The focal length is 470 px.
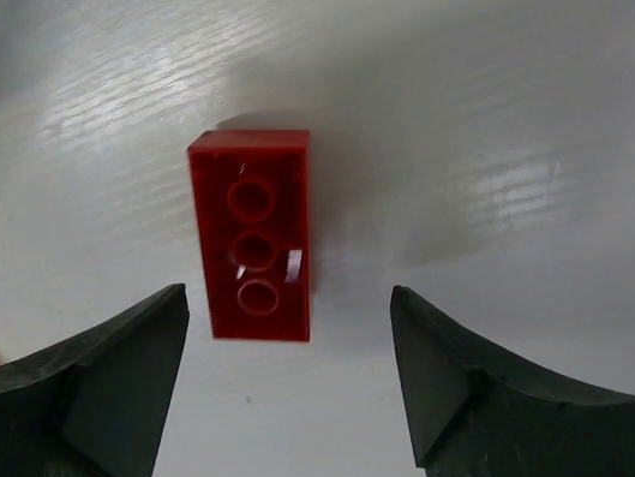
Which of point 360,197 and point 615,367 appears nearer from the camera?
point 360,197

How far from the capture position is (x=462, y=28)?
128 millimetres

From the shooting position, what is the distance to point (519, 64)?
0.13 metres

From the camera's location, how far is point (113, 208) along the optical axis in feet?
0.52

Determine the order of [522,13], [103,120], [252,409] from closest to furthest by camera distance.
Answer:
[522,13] < [103,120] < [252,409]

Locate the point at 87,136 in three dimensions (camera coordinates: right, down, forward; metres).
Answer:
(-0.074, -0.033, 0.148)

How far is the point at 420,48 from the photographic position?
0.429ft

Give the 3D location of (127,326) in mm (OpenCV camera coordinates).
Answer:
(-43, 20, 106)

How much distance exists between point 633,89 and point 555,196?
35 mm

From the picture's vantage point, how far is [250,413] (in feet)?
0.65

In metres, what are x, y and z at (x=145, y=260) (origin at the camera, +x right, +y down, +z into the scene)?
(-0.062, 0.008, 0.167)

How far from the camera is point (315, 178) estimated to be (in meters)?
0.15

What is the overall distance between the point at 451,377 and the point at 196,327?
0.367 ft

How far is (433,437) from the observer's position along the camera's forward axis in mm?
107

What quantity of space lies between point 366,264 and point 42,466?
0.11 meters

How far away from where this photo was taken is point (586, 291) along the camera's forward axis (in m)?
0.16

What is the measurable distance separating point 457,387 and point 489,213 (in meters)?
0.08

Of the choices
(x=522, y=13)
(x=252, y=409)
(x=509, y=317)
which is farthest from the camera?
(x=252, y=409)

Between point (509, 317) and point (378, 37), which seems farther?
point (509, 317)

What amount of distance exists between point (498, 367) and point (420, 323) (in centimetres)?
3.5

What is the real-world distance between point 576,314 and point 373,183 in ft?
0.28

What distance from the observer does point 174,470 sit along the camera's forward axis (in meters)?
0.22

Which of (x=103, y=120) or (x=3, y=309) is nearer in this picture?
(x=103, y=120)
